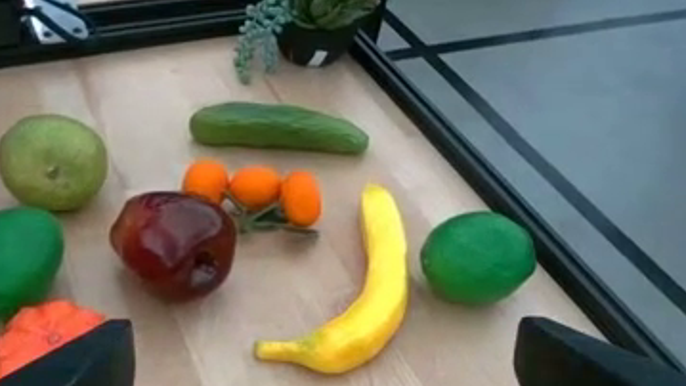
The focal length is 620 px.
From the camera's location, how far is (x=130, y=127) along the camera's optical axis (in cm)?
56.1

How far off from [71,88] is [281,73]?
0.22 m

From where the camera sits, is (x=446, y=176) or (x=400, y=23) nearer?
(x=446, y=176)

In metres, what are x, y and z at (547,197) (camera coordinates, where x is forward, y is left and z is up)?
(1.964, -0.611, -0.019)

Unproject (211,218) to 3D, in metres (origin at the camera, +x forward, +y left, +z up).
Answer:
(0.409, 0.089, -0.018)

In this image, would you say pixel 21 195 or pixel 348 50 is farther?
pixel 348 50

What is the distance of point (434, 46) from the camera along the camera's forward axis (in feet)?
8.21

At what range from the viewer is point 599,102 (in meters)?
2.42

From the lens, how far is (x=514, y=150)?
6.922 ft

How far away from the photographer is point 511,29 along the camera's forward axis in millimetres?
2714

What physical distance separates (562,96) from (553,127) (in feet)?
0.71

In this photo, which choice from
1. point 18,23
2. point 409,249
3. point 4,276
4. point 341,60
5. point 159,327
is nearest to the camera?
point 4,276

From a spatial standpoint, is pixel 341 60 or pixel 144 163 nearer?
pixel 144 163

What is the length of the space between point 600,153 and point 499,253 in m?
1.89

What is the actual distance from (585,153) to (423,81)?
0.60m

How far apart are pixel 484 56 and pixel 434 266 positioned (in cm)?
219.0

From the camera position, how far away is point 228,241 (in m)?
0.42

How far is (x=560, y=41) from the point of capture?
2719mm

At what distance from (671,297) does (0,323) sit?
1771 mm

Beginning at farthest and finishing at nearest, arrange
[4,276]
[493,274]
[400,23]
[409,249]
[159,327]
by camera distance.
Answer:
[400,23] > [409,249] > [493,274] > [159,327] > [4,276]

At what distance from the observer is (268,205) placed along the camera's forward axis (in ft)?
1.62

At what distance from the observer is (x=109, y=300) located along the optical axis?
42.1 cm

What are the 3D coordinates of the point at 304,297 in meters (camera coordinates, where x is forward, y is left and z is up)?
(0.460, 0.030, -0.079)
